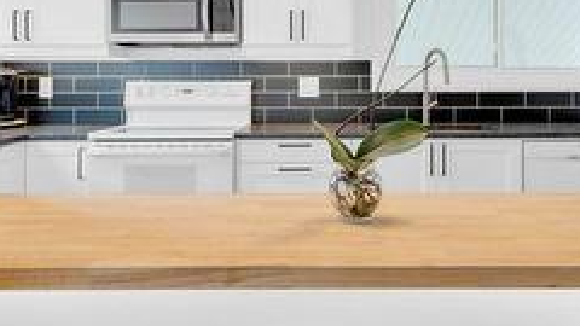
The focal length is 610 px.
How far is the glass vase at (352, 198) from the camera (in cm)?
142.7
